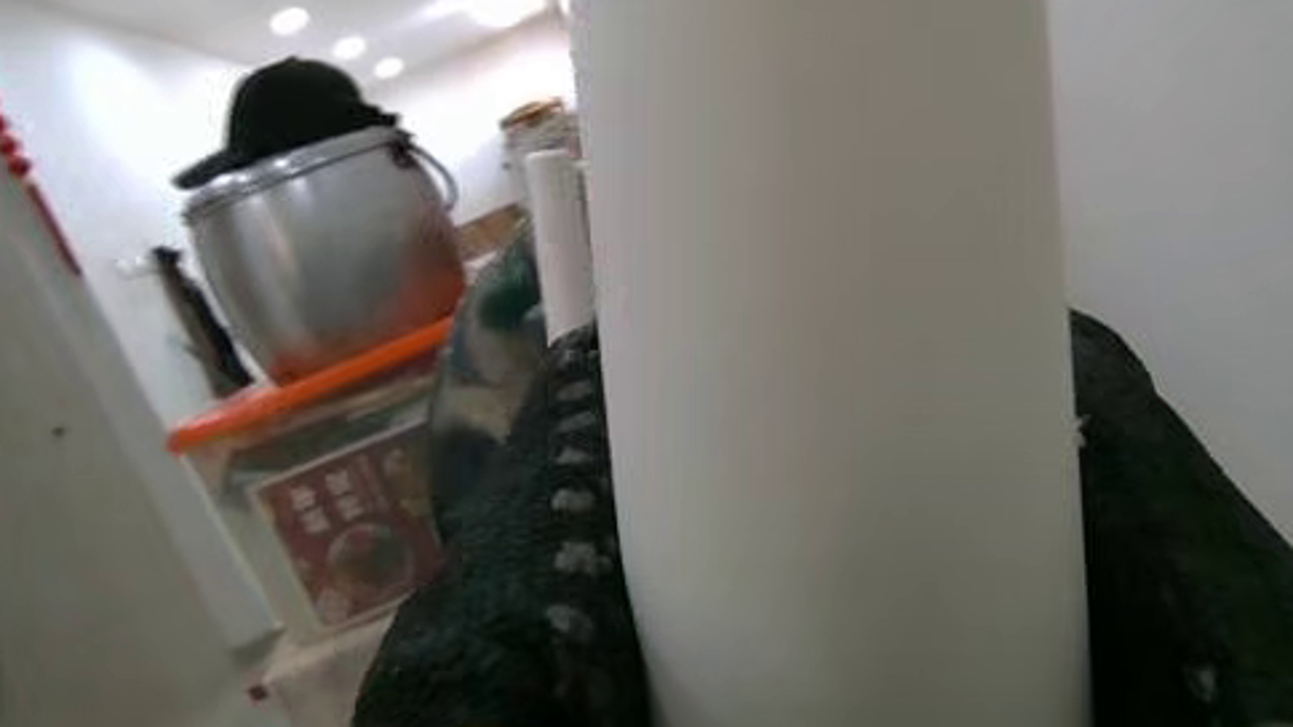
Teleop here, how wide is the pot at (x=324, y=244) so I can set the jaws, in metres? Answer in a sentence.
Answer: From the image, the width of the pot at (x=324, y=244) is estimated at 0.271 m.
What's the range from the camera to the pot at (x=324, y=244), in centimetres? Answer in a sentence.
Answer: The pot at (x=324, y=244) sits 114.0 cm from the camera.
